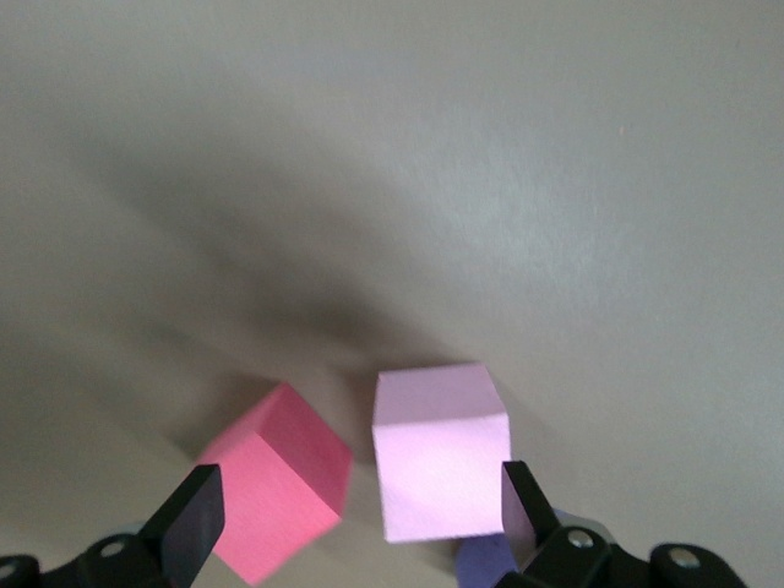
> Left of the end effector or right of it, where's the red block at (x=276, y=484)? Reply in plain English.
In the photo, the red block at (x=276, y=484) is found to the left of the gripper.
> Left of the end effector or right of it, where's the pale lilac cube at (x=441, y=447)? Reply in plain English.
In the photo, the pale lilac cube at (x=441, y=447) is found to the right of the gripper.
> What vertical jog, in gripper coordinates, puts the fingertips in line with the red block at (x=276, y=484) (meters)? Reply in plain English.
The up/down move of the end effector in its own frame that lines it up with the red block at (x=276, y=484) is 0.034 m down.
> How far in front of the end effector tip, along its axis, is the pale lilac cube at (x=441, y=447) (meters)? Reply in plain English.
To be level with the pale lilac cube at (x=441, y=447), the gripper must still advance 0.044 m.
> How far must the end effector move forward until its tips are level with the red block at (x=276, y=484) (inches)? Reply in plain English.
Along the tool axis, the red block at (x=276, y=484) sits beyond the tool tip by 2.1 in.
